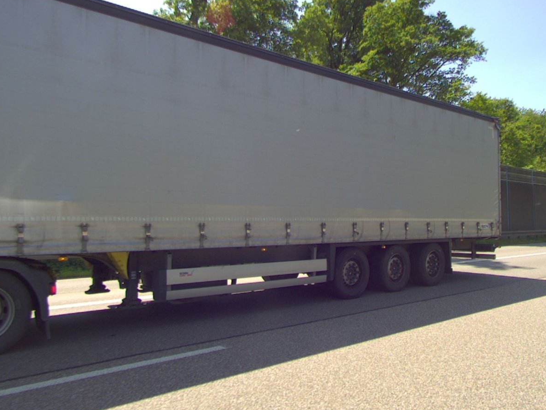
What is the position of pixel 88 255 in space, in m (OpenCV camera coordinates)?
(-2.22, 0.59, 5.59)

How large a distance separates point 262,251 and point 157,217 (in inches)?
89.2

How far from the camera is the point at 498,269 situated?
43.0 ft

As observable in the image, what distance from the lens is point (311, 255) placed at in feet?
28.0

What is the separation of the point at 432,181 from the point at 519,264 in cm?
636

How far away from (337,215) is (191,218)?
2.88 m

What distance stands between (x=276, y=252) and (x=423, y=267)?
3.75m

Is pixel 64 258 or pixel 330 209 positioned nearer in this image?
pixel 64 258

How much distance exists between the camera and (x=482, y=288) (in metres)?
9.41

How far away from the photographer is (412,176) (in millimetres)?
9488

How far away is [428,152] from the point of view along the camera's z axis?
32.2 feet

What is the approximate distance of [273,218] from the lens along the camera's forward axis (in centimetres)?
720

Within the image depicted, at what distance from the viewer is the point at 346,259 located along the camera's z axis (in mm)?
8299

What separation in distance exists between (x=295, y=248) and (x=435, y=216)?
351 cm

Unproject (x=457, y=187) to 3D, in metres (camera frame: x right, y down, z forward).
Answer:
(4.25, -0.39, 10.49)

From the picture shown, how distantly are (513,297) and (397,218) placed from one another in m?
2.52

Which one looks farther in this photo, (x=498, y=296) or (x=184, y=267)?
(x=498, y=296)

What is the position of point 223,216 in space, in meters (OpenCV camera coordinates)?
(-0.71, 0.16, 6.65)

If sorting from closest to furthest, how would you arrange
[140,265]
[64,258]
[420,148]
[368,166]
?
[64,258] → [140,265] → [368,166] → [420,148]

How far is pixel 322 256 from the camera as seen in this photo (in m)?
8.38

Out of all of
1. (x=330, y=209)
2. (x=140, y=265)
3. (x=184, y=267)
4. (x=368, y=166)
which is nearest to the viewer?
(x=140, y=265)

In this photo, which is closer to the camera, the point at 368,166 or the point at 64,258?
the point at 64,258

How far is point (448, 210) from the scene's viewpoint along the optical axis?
33.6 ft
